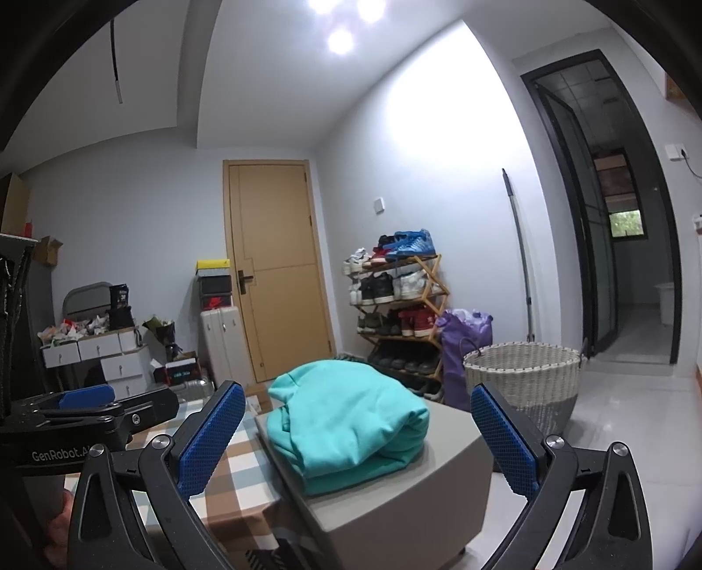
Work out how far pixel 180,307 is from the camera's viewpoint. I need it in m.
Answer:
around 2.040 metres
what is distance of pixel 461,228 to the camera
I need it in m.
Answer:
around 1.553 metres
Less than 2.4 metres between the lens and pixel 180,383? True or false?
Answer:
true
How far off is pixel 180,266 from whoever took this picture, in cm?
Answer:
around 205.8 centimetres
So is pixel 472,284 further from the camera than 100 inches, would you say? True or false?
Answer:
false
